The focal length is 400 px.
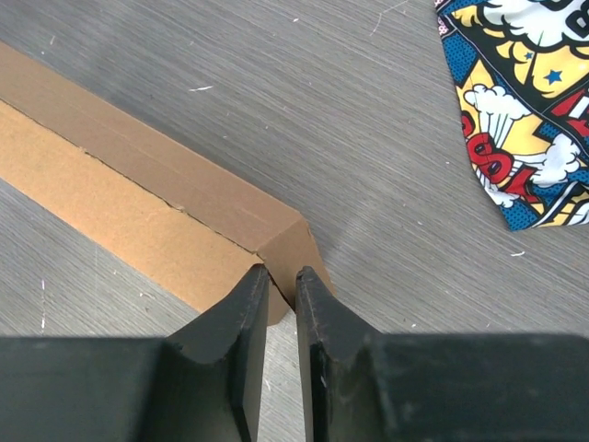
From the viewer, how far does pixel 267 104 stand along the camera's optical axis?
0.402m

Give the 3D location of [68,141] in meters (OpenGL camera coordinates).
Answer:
(-0.109, 0.038, -0.189)

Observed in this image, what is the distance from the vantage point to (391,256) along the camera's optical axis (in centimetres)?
36.1

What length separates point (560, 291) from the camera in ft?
1.128

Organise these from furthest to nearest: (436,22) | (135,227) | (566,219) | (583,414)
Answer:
1. (436,22)
2. (566,219)
3. (135,227)
4. (583,414)

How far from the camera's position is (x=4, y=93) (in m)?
0.199

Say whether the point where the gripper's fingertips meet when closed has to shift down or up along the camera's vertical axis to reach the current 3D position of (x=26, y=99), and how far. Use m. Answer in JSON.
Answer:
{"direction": "up", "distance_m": 0.082}

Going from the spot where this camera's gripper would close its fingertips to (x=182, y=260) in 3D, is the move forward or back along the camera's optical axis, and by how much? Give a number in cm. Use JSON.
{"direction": "forward", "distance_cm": 3.3}

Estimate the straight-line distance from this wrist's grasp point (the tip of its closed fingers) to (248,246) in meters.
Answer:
0.023

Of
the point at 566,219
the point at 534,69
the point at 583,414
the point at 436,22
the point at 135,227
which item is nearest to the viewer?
the point at 583,414

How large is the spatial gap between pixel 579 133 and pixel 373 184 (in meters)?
0.176

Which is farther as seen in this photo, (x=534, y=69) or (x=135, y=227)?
(x=534, y=69)

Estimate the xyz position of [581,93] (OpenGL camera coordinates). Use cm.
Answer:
(25.0, 11.1, -34.9)

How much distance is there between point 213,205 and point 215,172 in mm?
22

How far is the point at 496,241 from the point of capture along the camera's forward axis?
357 millimetres

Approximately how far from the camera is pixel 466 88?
0.383 m

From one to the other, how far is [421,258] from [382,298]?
5.1 cm

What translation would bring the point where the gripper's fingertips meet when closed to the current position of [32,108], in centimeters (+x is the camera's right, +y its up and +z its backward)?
(-12.6, 7.7, -4.8)

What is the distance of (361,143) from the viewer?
386 mm

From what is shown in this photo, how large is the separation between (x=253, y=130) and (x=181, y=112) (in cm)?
7.8

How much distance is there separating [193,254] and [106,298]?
0.241 m

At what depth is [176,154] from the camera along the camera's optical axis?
19.5cm

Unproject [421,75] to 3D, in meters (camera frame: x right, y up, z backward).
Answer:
(0.126, 0.143, -0.395)

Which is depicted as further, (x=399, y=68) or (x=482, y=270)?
(x=399, y=68)

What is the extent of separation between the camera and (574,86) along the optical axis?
35.5cm

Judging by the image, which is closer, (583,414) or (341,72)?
(583,414)

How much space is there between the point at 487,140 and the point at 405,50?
122mm
